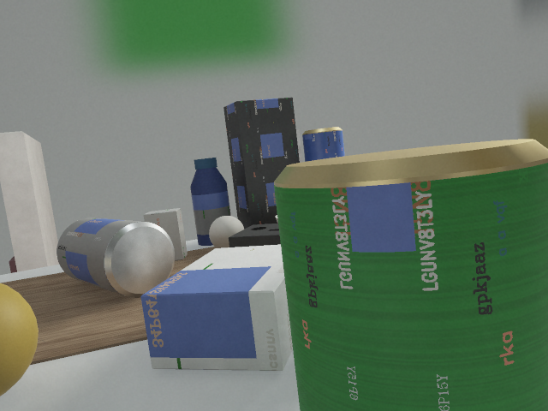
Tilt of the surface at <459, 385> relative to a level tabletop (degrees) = 90
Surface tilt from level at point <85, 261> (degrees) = 86
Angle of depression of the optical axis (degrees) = 7
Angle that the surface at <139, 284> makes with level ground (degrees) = 90
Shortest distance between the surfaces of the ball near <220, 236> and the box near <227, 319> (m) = 0.168
